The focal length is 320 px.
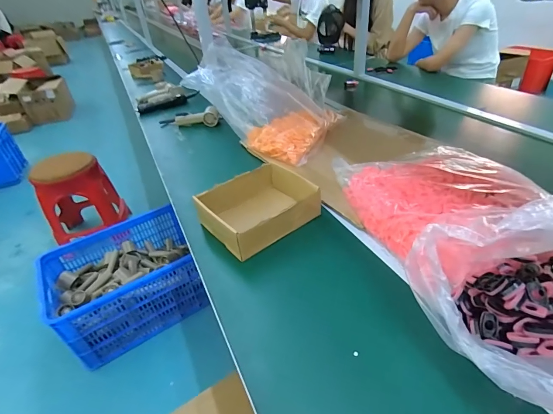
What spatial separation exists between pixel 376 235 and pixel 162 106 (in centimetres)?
108.5

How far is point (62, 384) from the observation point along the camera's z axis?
123.3cm

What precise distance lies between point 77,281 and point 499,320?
1434 mm

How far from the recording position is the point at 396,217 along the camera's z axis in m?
0.571

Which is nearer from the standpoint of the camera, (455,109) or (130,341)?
(130,341)

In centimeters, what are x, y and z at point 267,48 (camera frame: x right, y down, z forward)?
(-6.4, -119.8, 242.9)

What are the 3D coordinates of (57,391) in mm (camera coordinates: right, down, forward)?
(-798, 676, 1227)

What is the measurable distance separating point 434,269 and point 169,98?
1.264 m

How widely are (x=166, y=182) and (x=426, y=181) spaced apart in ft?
2.578

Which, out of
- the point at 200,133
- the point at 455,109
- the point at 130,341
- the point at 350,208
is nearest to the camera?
the point at 350,208

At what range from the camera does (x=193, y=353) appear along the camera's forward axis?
4.121ft

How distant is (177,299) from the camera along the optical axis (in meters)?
1.337

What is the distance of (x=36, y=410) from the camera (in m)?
1.182

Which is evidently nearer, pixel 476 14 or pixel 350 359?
pixel 350 359

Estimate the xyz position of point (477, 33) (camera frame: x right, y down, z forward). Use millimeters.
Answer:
(937, -807, 1437)

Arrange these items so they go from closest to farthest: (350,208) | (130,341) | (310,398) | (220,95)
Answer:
(310,398)
(350,208)
(220,95)
(130,341)

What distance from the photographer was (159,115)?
1329 millimetres

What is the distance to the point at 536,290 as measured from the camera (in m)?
0.409

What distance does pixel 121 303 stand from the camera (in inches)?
47.14

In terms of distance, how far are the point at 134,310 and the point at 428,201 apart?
1133mm

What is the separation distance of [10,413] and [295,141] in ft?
4.504

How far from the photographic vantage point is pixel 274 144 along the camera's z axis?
856 mm

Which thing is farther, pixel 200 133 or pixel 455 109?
pixel 455 109
